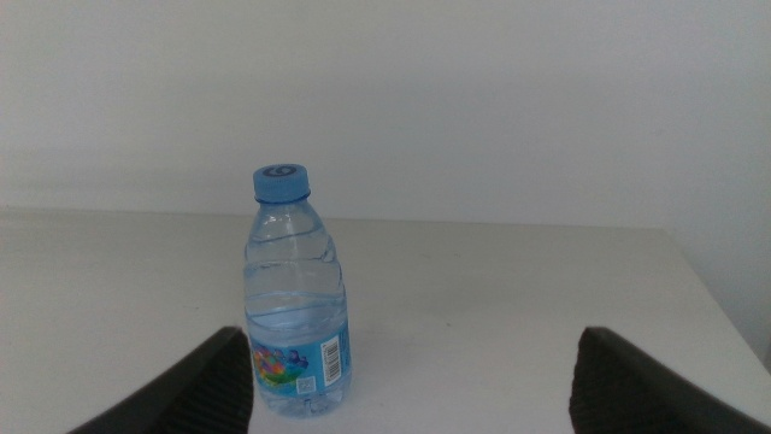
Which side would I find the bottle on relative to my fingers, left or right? From what I can see, left.
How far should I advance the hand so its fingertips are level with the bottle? 19 cm from the fingertips.
